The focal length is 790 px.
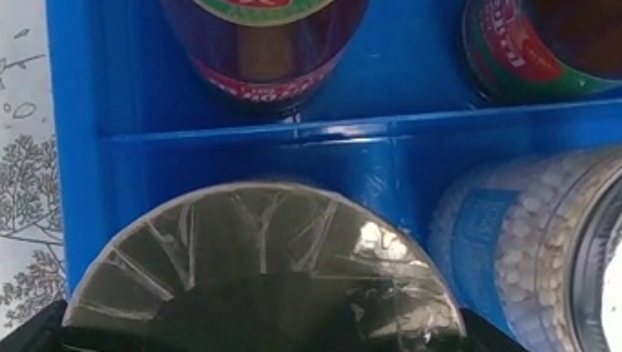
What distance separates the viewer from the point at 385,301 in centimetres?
12.3

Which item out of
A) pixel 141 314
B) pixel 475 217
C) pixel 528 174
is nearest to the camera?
pixel 141 314

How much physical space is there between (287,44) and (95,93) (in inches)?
2.45

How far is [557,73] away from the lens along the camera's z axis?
8.51 inches

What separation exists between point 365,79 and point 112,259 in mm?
177

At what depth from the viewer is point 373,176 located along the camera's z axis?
0.29m

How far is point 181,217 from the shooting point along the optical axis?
122 millimetres

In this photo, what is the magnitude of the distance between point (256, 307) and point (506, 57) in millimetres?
141

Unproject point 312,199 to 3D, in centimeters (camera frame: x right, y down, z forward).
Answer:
(0.0, 0.4, 12.4)

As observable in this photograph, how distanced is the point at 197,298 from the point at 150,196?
16.2 centimetres

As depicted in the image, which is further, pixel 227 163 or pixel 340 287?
pixel 227 163

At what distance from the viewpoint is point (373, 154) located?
286 millimetres

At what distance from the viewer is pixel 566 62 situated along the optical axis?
205mm

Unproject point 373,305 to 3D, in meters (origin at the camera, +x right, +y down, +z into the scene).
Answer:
(0.010, 0.020, 0.123)

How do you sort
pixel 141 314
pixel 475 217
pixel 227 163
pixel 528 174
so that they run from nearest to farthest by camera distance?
pixel 141 314 < pixel 528 174 < pixel 475 217 < pixel 227 163

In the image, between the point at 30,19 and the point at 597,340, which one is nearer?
the point at 597,340

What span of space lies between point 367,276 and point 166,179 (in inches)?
6.63

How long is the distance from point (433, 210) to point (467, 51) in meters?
0.06

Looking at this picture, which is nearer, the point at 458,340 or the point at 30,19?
the point at 458,340

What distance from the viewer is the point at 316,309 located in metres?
0.12

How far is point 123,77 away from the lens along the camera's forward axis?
0.927 feet

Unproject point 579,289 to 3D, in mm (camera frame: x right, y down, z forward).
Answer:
(47, 20, 138)

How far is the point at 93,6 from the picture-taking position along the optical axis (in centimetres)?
21.3
